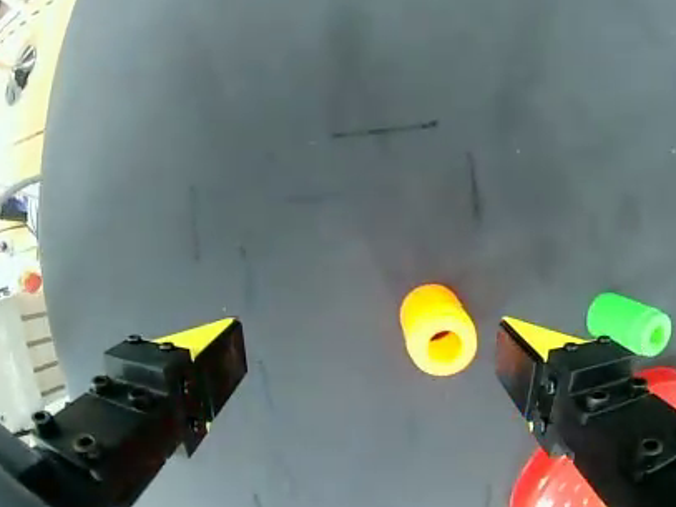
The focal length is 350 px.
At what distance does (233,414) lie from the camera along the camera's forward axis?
0.674 feet

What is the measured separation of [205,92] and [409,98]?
0.410ft

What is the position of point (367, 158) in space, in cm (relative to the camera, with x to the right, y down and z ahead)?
(1.5, -4.9, 17.6)

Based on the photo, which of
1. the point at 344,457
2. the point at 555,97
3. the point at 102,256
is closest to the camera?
the point at 555,97

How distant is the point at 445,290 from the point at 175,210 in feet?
0.534

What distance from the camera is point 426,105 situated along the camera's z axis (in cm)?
16.8

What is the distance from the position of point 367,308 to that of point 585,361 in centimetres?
12.5

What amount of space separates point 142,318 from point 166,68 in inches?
6.64

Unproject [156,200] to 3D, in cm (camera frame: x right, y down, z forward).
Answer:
(-11.7, -3.0, 20.2)

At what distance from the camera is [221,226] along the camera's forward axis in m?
0.194

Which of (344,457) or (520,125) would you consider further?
(344,457)

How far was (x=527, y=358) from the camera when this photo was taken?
0.274ft

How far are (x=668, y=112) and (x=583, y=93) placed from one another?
0.073m

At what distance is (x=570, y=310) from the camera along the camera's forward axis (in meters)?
0.163

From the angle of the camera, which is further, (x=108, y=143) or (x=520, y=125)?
(x=108, y=143)

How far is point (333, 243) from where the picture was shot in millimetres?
183

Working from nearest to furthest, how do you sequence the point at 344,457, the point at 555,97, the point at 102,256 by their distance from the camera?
the point at 555,97 → the point at 344,457 → the point at 102,256

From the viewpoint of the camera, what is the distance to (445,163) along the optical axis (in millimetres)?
169

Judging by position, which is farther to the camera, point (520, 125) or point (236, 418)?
point (236, 418)

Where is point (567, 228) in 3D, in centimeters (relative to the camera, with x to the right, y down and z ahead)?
(12.2, -1.0, 16.0)

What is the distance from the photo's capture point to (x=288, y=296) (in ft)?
0.623

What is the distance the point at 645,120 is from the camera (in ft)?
0.466

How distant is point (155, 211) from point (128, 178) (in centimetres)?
3.5
